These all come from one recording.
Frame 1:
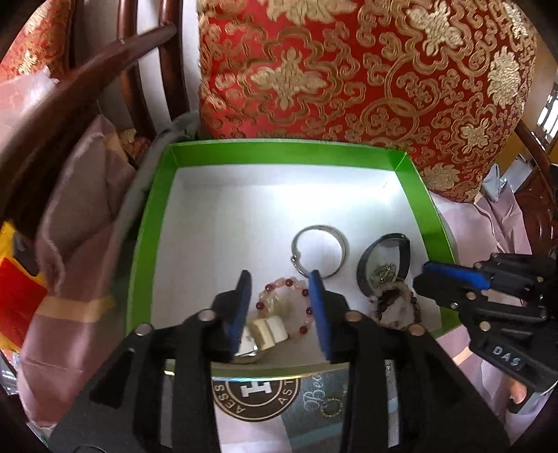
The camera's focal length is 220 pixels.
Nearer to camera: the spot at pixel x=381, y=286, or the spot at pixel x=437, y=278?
The spot at pixel x=437, y=278
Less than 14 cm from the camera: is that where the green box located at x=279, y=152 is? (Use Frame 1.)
No
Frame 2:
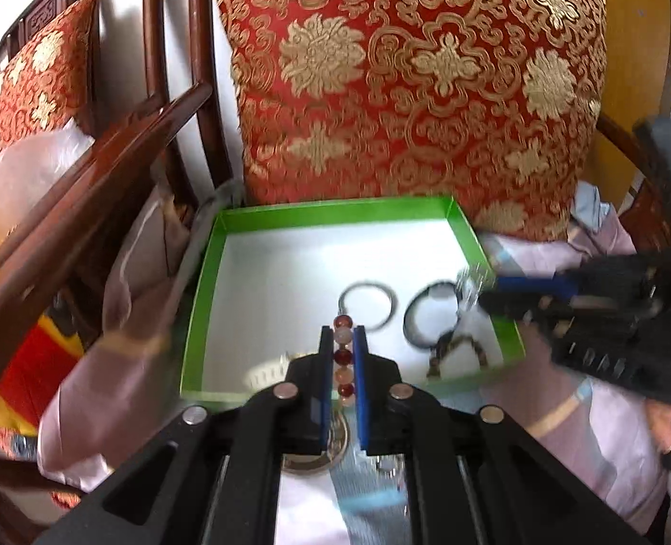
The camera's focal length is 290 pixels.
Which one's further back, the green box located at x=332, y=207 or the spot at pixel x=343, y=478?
The green box located at x=332, y=207
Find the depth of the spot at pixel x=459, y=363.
26.0 cm
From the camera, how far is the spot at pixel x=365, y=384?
8.4 cm
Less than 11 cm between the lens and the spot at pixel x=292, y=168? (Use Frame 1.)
No
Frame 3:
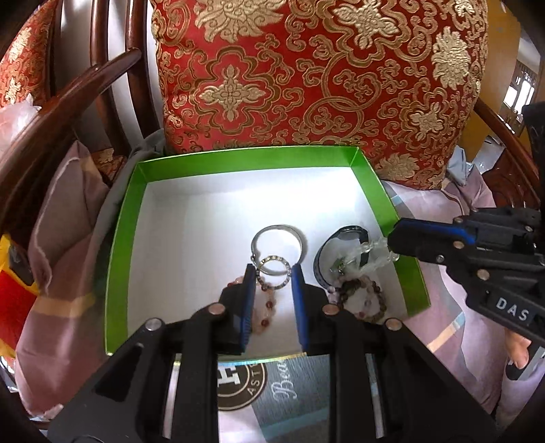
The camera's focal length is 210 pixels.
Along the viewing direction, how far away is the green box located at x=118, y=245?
15.1 cm
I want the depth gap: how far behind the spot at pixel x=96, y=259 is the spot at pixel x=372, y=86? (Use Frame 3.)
2.7 cm
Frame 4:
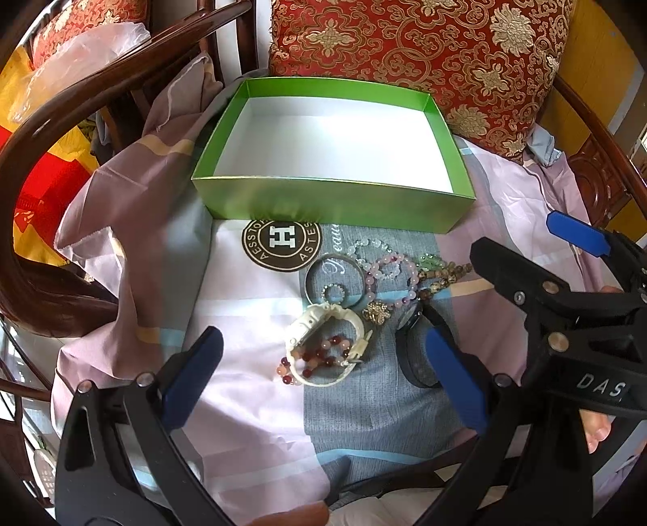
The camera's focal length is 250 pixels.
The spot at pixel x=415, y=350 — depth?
20.7 cm
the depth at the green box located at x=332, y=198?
22.4 cm
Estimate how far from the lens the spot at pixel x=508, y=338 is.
20.4 cm
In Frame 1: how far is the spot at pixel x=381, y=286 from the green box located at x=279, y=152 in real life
17.4 cm
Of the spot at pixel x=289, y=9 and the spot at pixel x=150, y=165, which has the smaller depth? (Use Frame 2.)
The spot at pixel x=289, y=9
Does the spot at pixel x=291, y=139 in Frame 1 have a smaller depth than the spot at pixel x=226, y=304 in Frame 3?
No
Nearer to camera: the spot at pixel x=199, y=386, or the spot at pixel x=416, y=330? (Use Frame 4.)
The spot at pixel x=199, y=386
